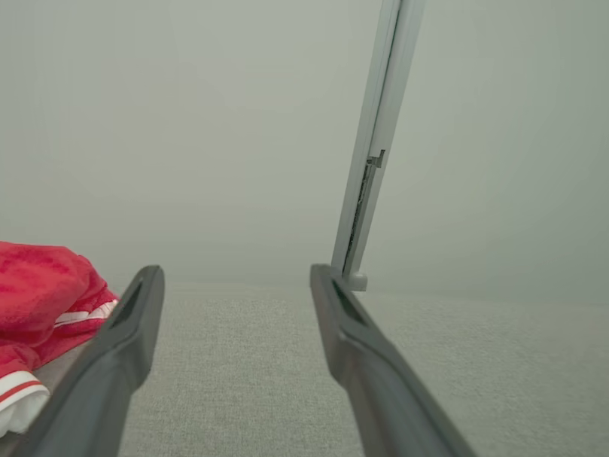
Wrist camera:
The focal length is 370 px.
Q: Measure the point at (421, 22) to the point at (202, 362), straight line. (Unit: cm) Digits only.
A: 65.4
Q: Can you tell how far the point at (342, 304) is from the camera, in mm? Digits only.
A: 90
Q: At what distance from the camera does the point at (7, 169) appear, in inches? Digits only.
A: 24.2
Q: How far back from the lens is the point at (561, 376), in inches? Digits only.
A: 14.1
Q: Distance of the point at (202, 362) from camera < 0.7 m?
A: Yes.
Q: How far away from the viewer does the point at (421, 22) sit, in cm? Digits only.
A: 66.6
